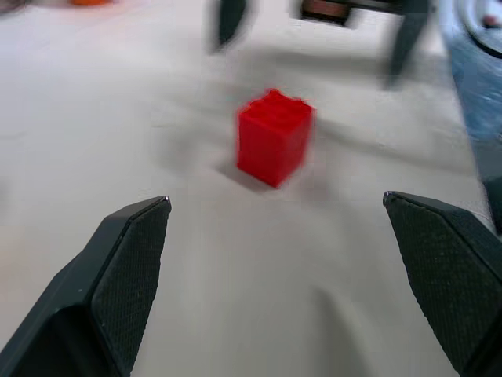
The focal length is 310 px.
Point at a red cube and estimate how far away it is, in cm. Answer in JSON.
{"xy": [274, 139], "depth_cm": 15.1}
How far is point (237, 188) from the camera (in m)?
0.173
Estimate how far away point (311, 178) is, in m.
0.180
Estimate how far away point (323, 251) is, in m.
0.143
